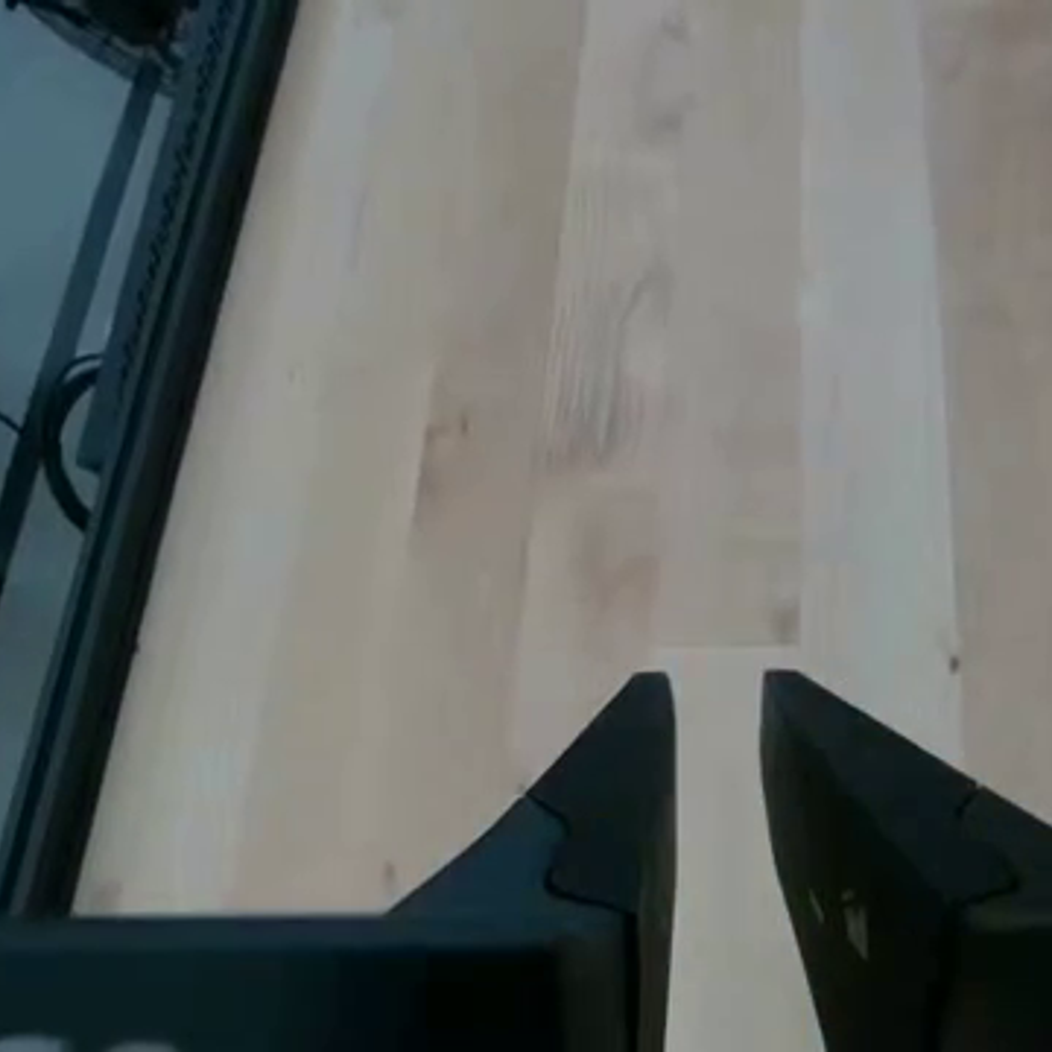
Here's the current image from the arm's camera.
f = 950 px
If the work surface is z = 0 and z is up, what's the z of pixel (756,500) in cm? 0.0
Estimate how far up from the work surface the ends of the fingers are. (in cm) 18.6
